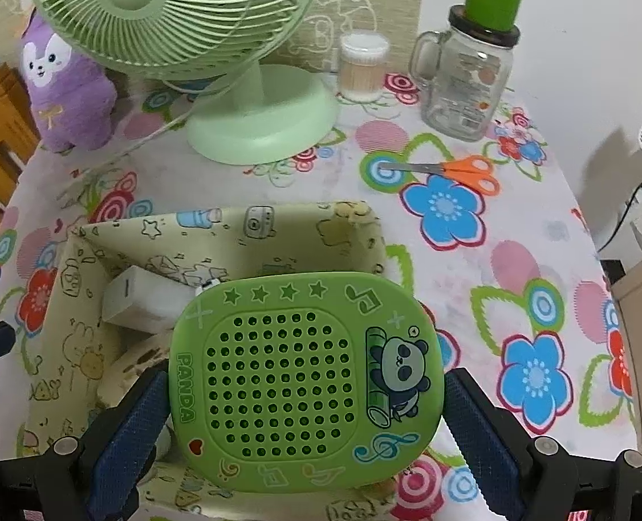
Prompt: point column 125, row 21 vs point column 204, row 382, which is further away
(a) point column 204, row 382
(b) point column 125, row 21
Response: b

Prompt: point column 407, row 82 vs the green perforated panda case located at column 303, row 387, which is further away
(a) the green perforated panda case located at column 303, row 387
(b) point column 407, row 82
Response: b

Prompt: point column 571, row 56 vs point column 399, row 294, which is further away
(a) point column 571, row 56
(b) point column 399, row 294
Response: a

